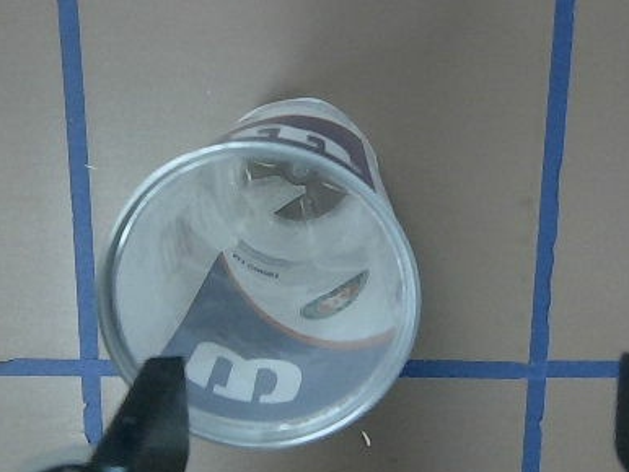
> The point at [549, 391] from the point at [248, 437], distance? (in meters)
0.266 metres.
> Which of the point at [431, 222] and the point at [248, 437] is the camera farther from?
The point at [431, 222].
> Need depth of the point at [352, 21] from the camera. (in meters)
0.368 metres.
> Tell me the distance from the camera to the point at [442, 437]. (in meters)
0.421 metres.
> How far is the point at [549, 391] from me, looking through this camera? (in meters)
0.412 metres.
> the depth at the point at [558, 406]? (in meters)
0.414 metres.
